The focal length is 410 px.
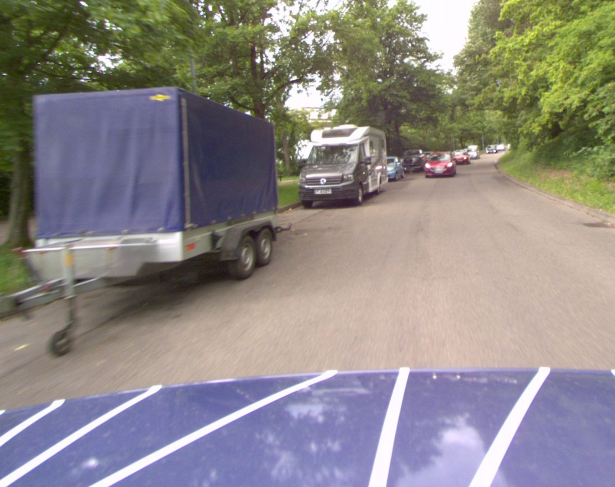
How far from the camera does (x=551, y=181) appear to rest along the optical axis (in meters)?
13.4

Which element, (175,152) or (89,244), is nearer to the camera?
(175,152)

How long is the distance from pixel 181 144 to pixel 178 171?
2.46 feet

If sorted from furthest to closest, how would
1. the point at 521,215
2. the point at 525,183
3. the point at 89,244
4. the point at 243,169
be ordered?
the point at 525,183 > the point at 521,215 > the point at 243,169 > the point at 89,244

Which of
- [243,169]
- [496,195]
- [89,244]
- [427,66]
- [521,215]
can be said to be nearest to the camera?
[89,244]

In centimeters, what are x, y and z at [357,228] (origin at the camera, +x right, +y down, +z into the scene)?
(125, -36, 1024)

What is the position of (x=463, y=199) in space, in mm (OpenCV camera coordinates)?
(5468, -1421, 13894)

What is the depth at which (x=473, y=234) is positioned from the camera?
811 centimetres

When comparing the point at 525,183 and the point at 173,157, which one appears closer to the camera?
the point at 173,157

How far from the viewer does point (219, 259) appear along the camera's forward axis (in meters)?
5.67

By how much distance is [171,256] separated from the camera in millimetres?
4875

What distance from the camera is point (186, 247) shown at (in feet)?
18.7

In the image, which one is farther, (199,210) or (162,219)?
(199,210)

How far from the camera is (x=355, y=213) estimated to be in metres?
12.7

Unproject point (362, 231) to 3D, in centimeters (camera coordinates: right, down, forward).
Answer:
(128, -26, 961)

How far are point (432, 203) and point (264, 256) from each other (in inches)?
331

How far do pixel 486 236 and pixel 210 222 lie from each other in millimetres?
5248

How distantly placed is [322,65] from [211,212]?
14.3 meters

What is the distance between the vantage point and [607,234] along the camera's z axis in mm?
7188

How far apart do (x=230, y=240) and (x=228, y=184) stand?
778mm

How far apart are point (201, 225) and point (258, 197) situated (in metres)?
1.83

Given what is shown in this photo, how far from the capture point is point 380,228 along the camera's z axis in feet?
32.4

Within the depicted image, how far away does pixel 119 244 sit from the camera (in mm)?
4974
